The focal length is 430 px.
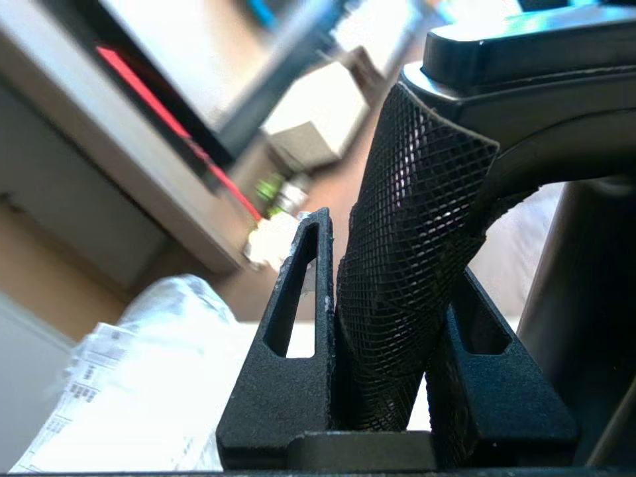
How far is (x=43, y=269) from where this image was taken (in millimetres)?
2391

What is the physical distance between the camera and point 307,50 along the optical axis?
10.891 feet

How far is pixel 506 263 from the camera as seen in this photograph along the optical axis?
1.506 metres

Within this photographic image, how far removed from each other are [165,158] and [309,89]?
1143 mm

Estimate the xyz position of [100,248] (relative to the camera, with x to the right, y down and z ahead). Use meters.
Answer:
(-1.392, 0.060, 2.736)

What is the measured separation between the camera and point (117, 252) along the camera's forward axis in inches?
110.50

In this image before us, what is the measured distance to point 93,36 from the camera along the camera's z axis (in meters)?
2.021

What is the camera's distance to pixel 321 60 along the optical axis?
316.6 centimetres

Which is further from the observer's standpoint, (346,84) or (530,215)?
(346,84)

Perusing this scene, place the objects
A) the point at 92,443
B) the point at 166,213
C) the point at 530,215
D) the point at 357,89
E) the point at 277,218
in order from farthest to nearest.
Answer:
the point at 357,89 → the point at 277,218 → the point at 166,213 → the point at 530,215 → the point at 92,443

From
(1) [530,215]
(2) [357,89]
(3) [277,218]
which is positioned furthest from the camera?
(2) [357,89]

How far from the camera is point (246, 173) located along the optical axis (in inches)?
104.42

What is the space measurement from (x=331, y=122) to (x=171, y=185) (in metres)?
1.059

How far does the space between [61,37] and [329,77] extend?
5.010 feet

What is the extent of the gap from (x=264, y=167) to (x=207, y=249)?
0.692 meters

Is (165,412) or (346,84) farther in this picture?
(346,84)

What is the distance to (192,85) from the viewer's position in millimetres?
2443

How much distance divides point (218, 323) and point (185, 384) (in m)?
0.096

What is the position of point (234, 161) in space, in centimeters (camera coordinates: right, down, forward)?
(-50.7, -46.8, 257.3)

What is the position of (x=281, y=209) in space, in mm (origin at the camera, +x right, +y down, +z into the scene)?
(-234, -185, 2693)

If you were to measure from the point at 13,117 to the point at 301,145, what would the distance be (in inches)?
62.41

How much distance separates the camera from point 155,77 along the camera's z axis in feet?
7.313

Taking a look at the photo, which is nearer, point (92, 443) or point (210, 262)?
point (92, 443)
